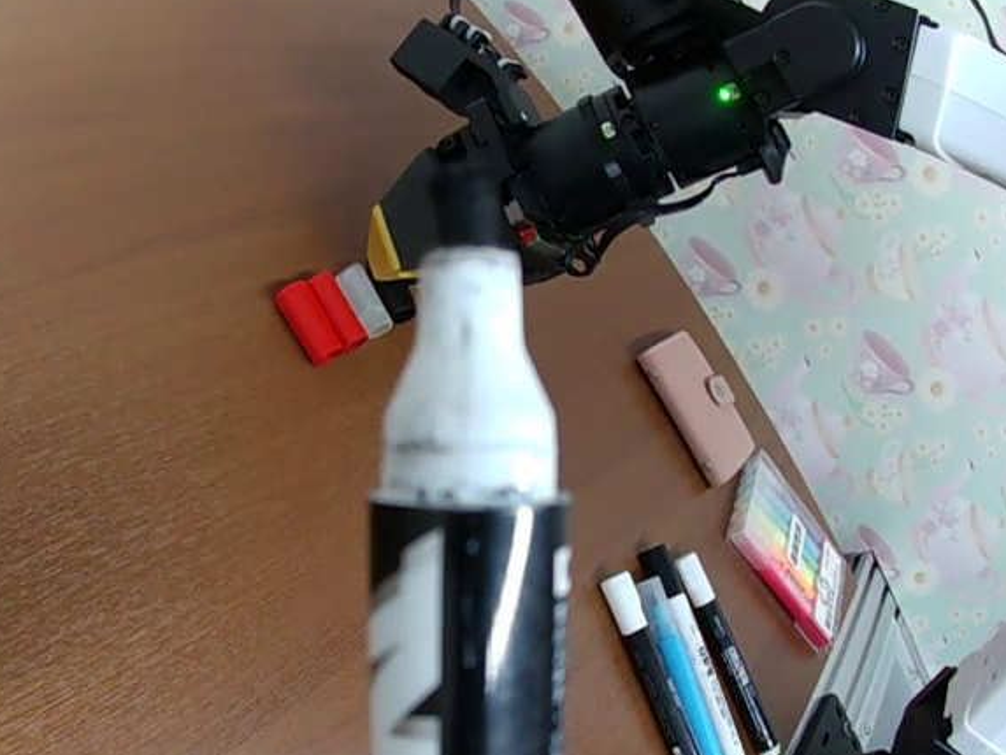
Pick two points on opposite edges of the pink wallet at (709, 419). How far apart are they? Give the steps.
Actual span ≈ 10.6 cm
Endpoints: (664, 341), (739, 470)
Span in pixels = √((739 - 664)² + (470 - 341)²) = 149 px
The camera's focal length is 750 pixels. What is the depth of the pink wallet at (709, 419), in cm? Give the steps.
Distance from the camera = focal length · actual span / span in pixels = 750 · 10.6 / 149 = 53.4 cm
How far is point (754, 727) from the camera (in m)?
0.407
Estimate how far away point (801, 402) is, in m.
0.651
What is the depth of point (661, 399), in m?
0.500
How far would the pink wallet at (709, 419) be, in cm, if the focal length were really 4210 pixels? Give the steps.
Distance from the camera = focal length · actual span / span in pixels = 4210 · 10.6 / 149 = 299.5 cm
